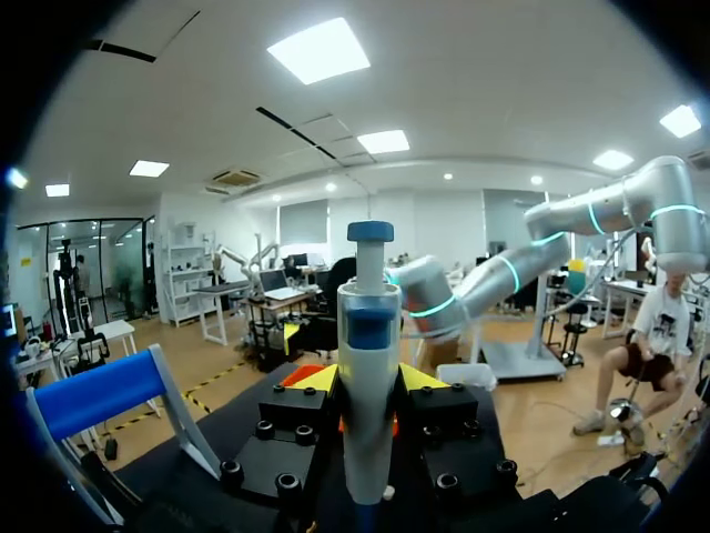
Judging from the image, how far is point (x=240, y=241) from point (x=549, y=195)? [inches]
approx 298.4 in

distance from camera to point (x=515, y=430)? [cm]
Depth: 108.2 cm.

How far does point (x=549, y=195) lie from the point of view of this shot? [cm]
Looks like 405.4 cm.

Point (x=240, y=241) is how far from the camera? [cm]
517.6 cm, roughly.

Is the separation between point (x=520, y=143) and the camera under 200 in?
yes

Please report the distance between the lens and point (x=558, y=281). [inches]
I'd estimate 110.0 in.

